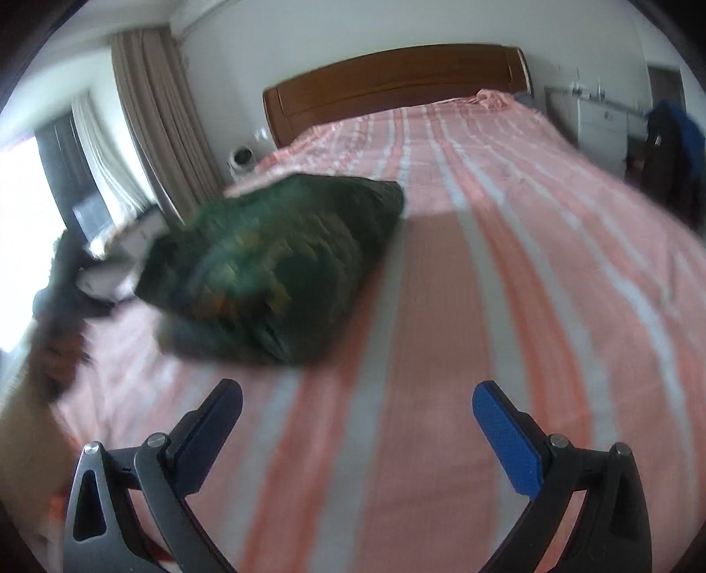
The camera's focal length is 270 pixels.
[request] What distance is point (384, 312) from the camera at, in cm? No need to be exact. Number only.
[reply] 23
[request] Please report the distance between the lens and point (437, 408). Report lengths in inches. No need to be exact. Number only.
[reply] 6
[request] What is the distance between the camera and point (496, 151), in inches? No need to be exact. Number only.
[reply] 25
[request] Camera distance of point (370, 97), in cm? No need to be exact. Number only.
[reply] 139
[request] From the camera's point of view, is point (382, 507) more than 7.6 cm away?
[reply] Yep.
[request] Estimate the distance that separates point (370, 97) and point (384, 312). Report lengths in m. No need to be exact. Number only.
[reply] 1.81
